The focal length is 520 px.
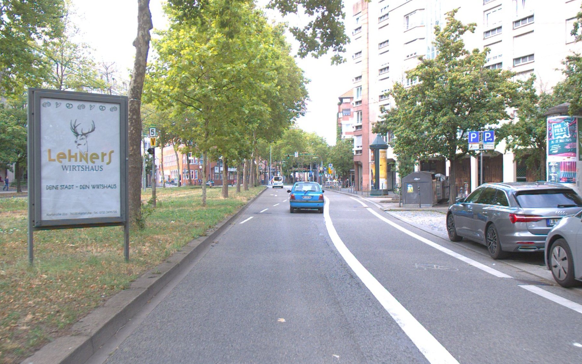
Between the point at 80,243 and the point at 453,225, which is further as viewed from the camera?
the point at 453,225

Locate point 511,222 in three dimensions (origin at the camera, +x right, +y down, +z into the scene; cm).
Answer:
(418, 74, 983)

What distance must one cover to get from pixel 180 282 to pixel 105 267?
3.59ft

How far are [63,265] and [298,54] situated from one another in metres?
9.87

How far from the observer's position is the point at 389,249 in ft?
37.8

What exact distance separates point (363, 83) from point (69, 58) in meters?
32.6

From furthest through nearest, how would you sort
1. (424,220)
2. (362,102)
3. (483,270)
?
(362,102) → (424,220) → (483,270)

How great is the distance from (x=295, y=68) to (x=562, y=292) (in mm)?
39173

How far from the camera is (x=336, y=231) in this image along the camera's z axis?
15.5 metres

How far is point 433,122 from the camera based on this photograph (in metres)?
25.4

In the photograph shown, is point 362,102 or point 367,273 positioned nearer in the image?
point 367,273

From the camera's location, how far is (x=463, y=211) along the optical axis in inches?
494

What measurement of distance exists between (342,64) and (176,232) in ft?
21.0

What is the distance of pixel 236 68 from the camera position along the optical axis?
2086 cm

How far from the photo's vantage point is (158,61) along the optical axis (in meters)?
23.2

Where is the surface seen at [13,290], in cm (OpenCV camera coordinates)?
(-331, 123, 625)

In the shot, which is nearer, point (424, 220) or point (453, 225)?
point (453, 225)

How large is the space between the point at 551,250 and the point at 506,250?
1713 mm

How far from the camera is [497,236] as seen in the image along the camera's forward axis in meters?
10.2

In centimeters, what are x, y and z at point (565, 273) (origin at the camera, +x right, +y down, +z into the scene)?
(411, 131, 778)

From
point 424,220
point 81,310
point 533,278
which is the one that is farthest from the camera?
point 424,220

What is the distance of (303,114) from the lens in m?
56.8

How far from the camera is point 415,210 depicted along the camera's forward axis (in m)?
25.6
